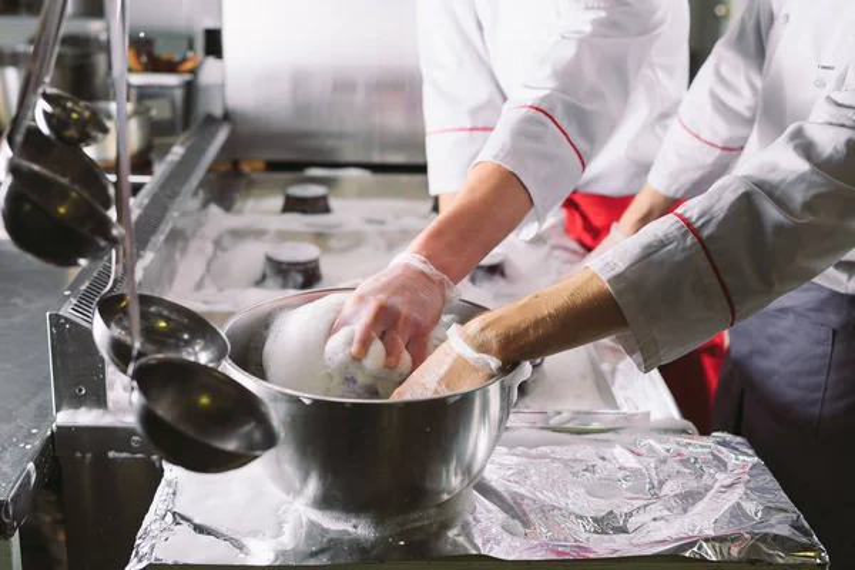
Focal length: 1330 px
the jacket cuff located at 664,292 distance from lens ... 130.4 cm
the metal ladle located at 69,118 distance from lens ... 110.7 cm
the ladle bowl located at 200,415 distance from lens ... 102.6 cm
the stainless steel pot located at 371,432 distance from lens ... 115.8 cm
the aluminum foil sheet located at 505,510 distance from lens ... 128.7 cm
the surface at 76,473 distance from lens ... 147.4 cm
